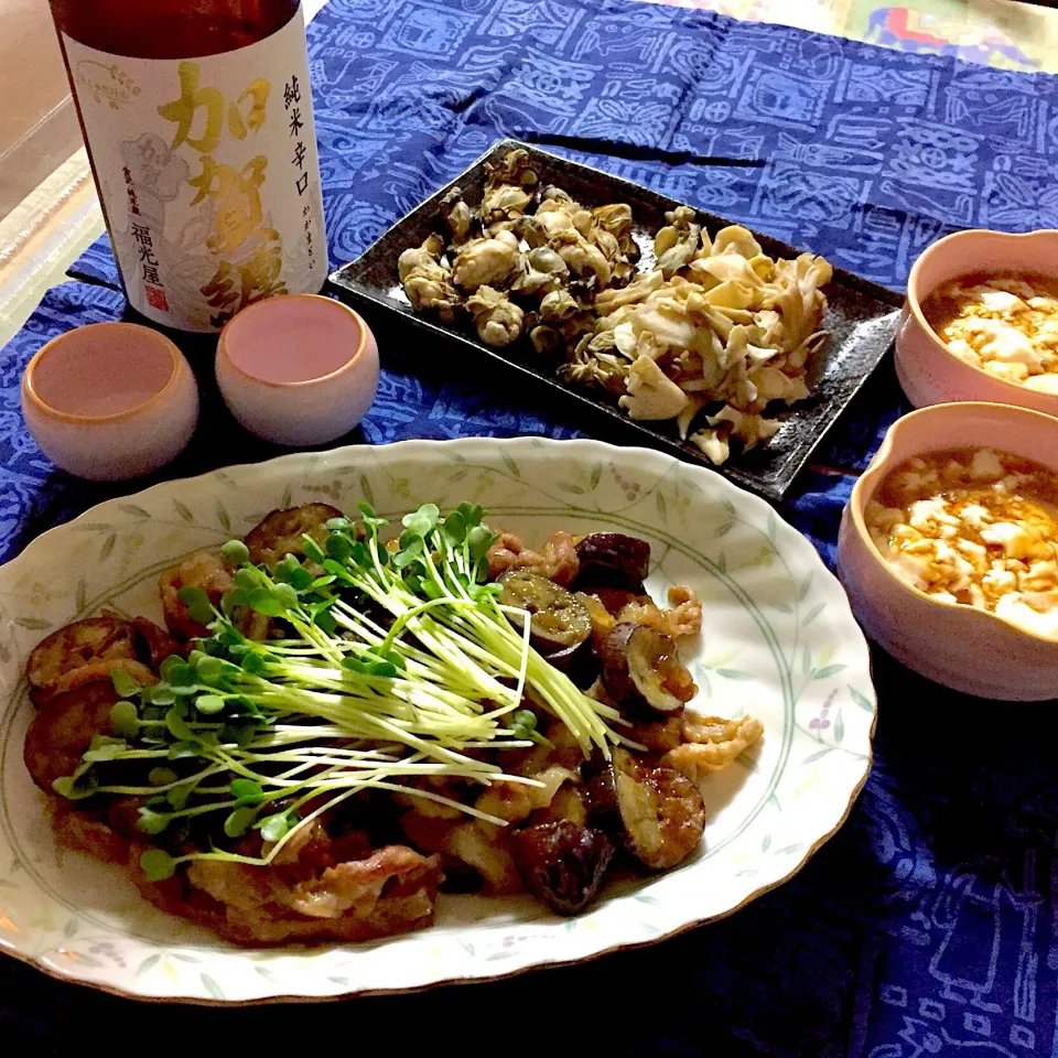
1. For this image, determine the depth of the black rectangular plate. (Unit: millimetres) Just the number.
600
2. is the sliced eggplant at (647,809) behind the pink ceramic bowl at (110,400) depth-wise
(yes/no)
no
3. Out of the point at (1011,339) and the cooked meat piece at (321,898), which one is the farther away?
point at (1011,339)
4. What distance separates the point at (891,123) from the camera? (Unit: millimetres) Just the number.
791
